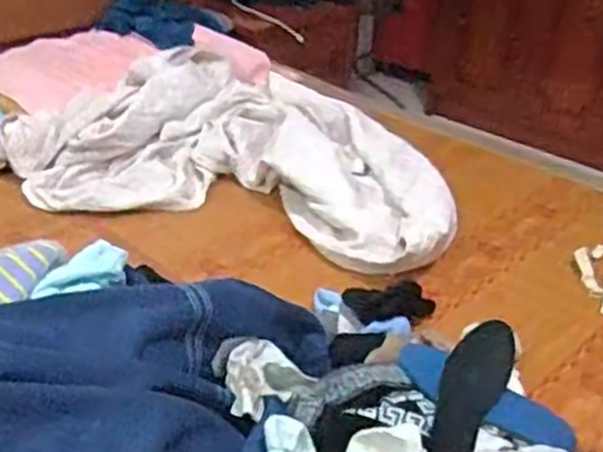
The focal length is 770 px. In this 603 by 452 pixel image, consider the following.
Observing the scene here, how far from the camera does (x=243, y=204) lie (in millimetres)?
1453

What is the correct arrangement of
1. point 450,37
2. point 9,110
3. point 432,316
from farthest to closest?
1. point 450,37
2. point 9,110
3. point 432,316

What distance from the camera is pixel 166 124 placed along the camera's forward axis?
151.3 centimetres

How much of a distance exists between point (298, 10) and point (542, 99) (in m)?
0.820

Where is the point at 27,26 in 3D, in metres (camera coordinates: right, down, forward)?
(-0.663, -0.480, 1.854)

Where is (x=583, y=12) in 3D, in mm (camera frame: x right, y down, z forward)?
(813, -616, 2413)

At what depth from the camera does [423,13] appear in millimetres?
2731

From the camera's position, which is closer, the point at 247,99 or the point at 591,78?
the point at 247,99

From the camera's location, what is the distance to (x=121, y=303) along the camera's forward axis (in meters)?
0.801

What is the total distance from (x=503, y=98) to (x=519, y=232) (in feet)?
4.328

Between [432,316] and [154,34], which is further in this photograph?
[154,34]

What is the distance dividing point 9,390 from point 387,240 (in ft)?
2.449

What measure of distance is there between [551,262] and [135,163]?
0.766 meters

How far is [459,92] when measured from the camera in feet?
8.979

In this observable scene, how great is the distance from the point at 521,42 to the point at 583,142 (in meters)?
0.372

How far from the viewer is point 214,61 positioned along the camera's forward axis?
1.826 m

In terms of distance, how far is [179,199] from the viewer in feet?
4.586

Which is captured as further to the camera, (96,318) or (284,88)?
(284,88)

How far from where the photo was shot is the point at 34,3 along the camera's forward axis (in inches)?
73.92

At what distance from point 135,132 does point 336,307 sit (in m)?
0.598

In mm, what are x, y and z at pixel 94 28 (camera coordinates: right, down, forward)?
(-516, -487, 1919)

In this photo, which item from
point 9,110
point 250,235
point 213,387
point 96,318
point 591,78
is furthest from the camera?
point 591,78

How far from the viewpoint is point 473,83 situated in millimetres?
2698
